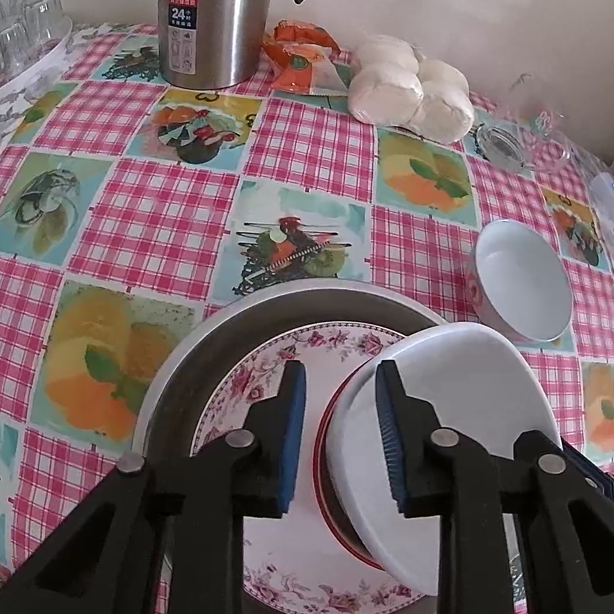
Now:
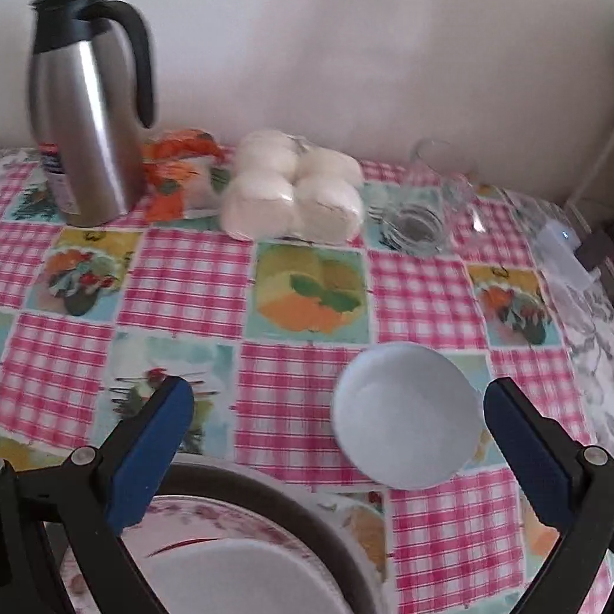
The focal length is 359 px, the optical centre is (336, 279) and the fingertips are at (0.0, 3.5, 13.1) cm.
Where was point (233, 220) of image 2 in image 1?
[364, 100]
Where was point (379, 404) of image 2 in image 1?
[504, 269]
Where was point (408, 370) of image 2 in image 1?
[523, 248]
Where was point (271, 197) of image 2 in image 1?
[405, 86]
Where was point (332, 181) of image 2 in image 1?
[452, 87]
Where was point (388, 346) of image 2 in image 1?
[507, 224]
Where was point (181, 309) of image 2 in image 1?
[311, 168]
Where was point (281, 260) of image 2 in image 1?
[399, 145]
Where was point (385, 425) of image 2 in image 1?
[509, 285]
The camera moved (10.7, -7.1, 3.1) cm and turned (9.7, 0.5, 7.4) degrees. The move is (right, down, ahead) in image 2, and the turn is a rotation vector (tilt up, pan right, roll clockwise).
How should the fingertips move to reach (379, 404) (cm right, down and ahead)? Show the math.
Same point in image 1: (504, 269)
Lens distortion: too large to triangulate
Depth by eye ≈ 26.1 cm
Right of the camera ≈ 3.3 cm
Down from the camera ≈ 9.6 cm
Offset = (right, down, depth) - fingertips = (3.3, 9.6, 26.1) - (0.0, 3.5, 13.1) = (3.3, 6.1, 13.0) cm
Between the fingers? no
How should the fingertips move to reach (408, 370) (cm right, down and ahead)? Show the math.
Same point in image 1: (523, 248)
Lens distortion: too large to triangulate
Depth by eye ≈ 27.2 cm
Right of the camera ≈ 5.7 cm
Down from the camera ≈ 7.2 cm
Offset = (right, down, depth) - fingertips = (5.7, 7.2, 27.2) - (0.0, 3.5, 13.1) = (5.7, 3.7, 14.1) cm
Between the fingers? no
